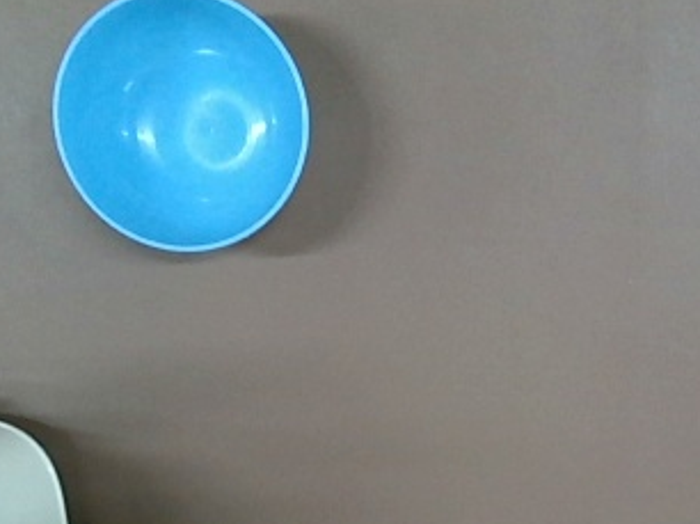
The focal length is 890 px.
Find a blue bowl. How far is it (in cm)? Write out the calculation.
Position in the image: (181, 117)
Opposite edges: (53, 118), (307, 118)
Apparent size = 307 - 53 = 254 px
True size ≈ 13.4 cm
Depth = focal length * true size / apparent size = 890 * 13.4 / 254 = 47.0 cm
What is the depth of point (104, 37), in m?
0.467
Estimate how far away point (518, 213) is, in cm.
52.1
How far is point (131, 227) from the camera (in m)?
0.481
